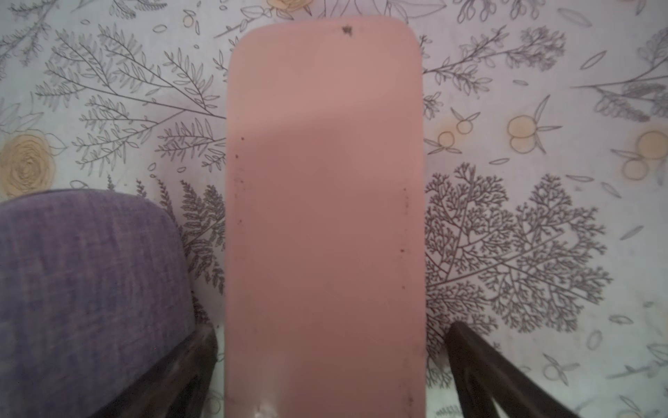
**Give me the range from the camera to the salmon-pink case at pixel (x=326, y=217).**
0.079 m.

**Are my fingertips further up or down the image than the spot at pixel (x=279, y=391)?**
Up.

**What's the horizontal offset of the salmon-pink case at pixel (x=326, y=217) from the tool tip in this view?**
Left 0.002 m.

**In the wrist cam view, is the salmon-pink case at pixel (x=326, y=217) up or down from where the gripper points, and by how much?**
Up 0.049 m.

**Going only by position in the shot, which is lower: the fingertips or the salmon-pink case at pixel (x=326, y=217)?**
The fingertips.

